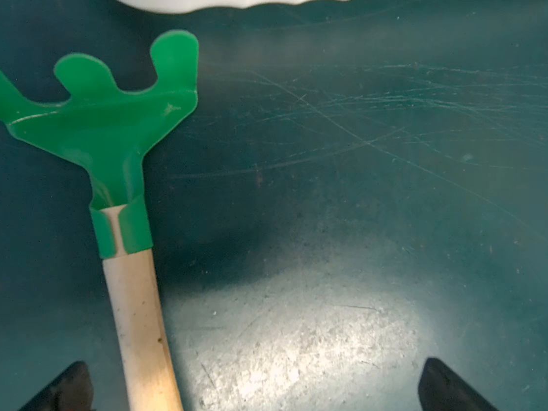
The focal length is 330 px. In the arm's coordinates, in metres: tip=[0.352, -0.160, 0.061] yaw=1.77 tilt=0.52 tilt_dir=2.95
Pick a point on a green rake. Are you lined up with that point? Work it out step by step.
Green rake: pixel (96, 113)
Where the gripper would land: (234, 290)
Gap right in the picture ≈ -0.054 m
Gap up in the picture ≈ 0.070 m
Picture right, in the arm's axes = (cos(yaw), sin(yaw)) = (cos(1.77), sin(1.77)) = (-0.198, 0.980)
Picture up, in the arm's axes = (-sin(yaw), cos(yaw)) = (-0.980, -0.198)
Move = gap right · picture right + gap up · picture up = -0.054 · (-0.198, 0.980) + 0.070 · (-0.980, -0.198) = (-0.058, -0.067) m
Goal = tip + move = (0.352, -0.160) + (-0.058, -0.067) = (0.294, -0.227) m
Distance to move = √((-0.058)² + (-0.067)²) = 0.089 m
Lined up (within 0.02 m)? 0.089 ≥ 0.02, so no
